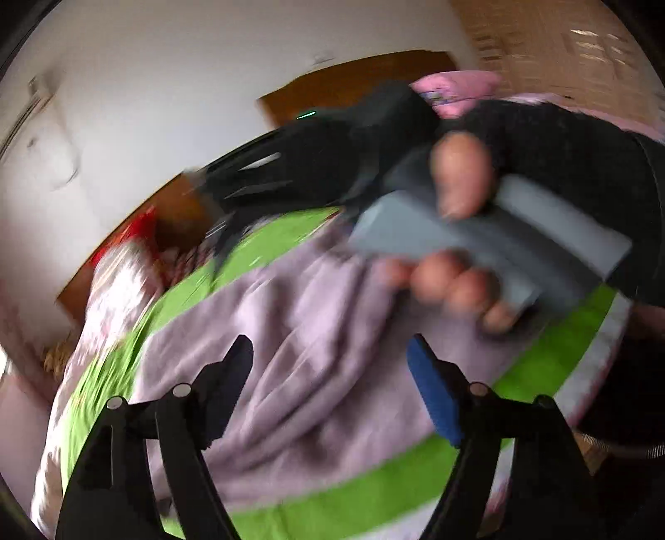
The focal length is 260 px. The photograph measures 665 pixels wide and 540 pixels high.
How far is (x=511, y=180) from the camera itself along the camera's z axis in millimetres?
74

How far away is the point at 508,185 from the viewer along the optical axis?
75 millimetres

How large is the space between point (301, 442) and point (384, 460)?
0.171 ft

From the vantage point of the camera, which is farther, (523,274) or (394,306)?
(394,306)

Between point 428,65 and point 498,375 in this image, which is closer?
point 498,375

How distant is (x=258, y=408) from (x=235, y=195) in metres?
0.121

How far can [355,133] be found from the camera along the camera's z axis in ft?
0.329

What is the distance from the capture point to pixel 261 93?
1285 mm

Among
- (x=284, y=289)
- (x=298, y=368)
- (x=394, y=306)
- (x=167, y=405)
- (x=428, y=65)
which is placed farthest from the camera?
(x=428, y=65)

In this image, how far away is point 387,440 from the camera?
0.123 meters

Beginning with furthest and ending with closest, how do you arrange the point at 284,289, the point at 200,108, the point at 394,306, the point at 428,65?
the point at 428,65 → the point at 200,108 → the point at 284,289 → the point at 394,306

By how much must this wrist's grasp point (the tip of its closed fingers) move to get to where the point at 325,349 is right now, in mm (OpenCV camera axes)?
(-3, 10, 21)

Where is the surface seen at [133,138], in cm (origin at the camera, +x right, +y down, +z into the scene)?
(-122.2, -84.0, 106.8)

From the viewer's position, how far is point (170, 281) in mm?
1137

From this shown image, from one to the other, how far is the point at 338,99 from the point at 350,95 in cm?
9.3

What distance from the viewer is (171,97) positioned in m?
1.070

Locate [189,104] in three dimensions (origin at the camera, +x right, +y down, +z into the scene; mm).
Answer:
(-863, -1035, 1141)

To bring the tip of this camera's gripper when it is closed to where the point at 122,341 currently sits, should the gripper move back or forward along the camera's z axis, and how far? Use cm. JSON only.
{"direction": "forward", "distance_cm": 27.8}

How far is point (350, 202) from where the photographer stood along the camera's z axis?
0.124m

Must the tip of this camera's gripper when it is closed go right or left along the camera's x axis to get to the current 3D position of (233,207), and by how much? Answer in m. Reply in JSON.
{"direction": "left", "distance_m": 0.048}

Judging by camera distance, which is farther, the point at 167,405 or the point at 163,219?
the point at 163,219

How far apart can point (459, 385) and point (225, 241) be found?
12.4 centimetres

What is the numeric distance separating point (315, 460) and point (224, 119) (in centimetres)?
169.0

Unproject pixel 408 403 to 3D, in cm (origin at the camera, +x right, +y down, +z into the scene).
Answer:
(4.6, 7.7, 13.4)

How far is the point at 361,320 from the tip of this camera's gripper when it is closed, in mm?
39

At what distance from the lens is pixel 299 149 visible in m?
0.106
